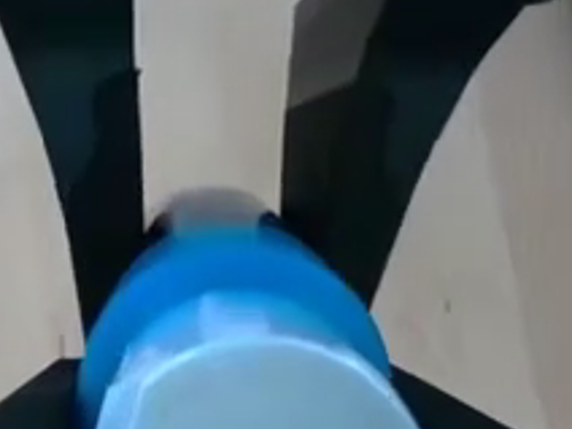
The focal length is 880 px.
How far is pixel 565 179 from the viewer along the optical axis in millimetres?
364

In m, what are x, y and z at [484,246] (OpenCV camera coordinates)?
(0.075, 0.013, 0.360)

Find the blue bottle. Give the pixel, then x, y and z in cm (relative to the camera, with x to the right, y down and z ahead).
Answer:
(230, 424), at (-0.4, 1.6, 6.6)

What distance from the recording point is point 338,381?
67 mm

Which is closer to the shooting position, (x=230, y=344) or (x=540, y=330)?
(x=230, y=344)

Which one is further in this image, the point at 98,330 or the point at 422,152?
the point at 422,152

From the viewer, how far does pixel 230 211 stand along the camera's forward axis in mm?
118

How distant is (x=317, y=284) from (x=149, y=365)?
2.4cm

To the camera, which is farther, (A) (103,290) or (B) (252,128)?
(B) (252,128)

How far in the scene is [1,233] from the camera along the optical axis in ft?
1.188

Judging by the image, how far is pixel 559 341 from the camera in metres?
0.354

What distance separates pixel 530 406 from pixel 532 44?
5.64 inches

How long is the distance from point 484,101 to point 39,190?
18.7 cm

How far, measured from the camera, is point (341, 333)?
0.082 m

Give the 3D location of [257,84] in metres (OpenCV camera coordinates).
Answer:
(-0.013, -0.054, 0.371)

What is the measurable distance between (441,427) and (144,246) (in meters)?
0.045

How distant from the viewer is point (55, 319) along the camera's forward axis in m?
0.356

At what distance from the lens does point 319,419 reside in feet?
0.219
